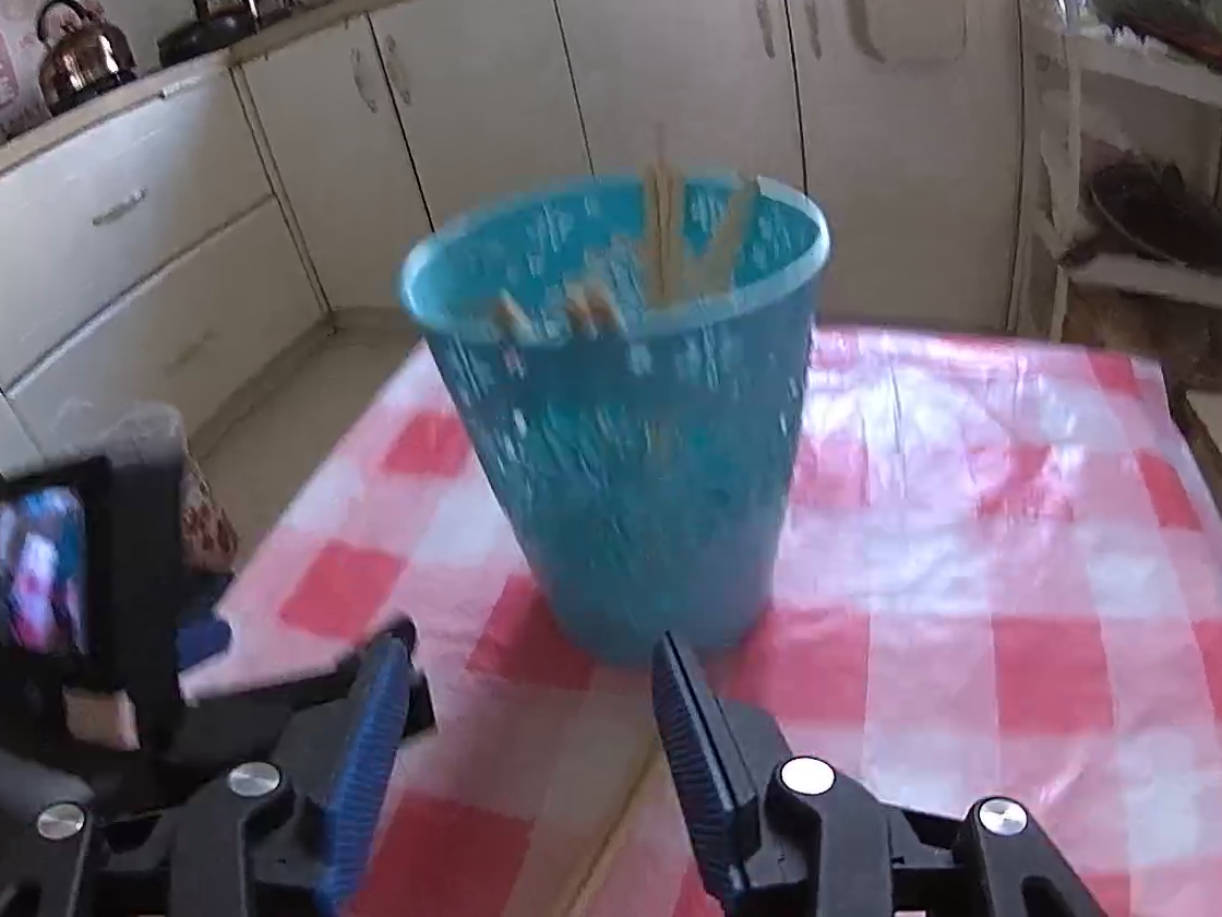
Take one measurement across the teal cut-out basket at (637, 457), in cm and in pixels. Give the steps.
True span ≈ 19.0 cm
Edges: (602, 658), (617, 177)
Span in the image = √((617 - 602)² + (658 - 177)²) = 481 px
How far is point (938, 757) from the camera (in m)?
0.196
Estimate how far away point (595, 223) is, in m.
0.251
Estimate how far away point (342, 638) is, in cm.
30.4
